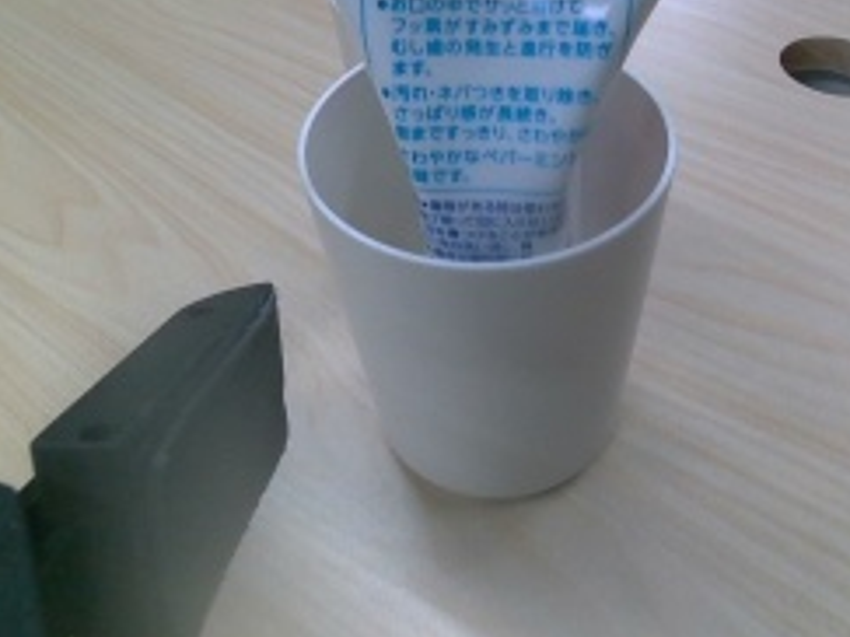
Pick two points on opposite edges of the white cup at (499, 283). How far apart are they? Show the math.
Real size ≈ 6.2 cm
Edge pixels: (337, 279), (645, 287)
Apparent size = √((645 - 337)² + (287 - 279)²) = 308 px
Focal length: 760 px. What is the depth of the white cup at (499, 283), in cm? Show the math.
Depth = focal length × real size / apparent size = 760 × 6.2 / 308 = 15.3 cm
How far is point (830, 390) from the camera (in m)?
0.226
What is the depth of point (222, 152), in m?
0.310
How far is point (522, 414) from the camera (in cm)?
16.8
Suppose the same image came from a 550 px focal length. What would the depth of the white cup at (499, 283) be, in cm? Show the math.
Depth = focal length × real size / apparent size = 550 × 6.2 / 308 = 11.1 cm
